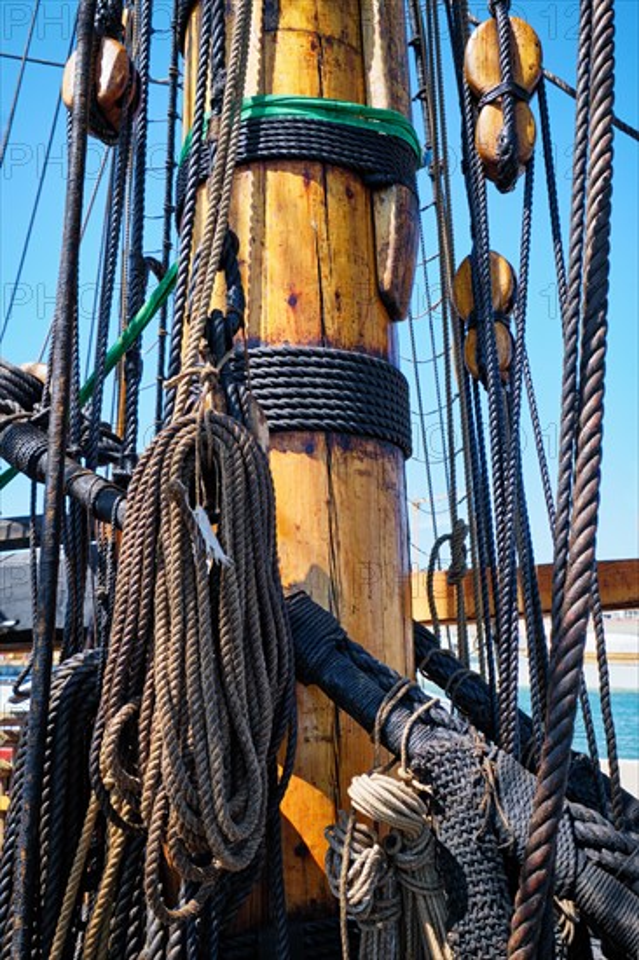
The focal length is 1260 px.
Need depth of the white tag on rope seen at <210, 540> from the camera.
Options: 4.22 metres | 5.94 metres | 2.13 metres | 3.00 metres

2.13 metres

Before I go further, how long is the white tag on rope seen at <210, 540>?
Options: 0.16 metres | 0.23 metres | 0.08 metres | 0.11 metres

0.11 metres

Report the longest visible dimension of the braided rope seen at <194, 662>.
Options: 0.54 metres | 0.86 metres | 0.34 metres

0.86 metres

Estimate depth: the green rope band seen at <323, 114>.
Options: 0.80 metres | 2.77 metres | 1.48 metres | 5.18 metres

2.77 metres

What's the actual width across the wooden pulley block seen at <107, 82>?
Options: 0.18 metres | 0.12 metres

0.18 metres

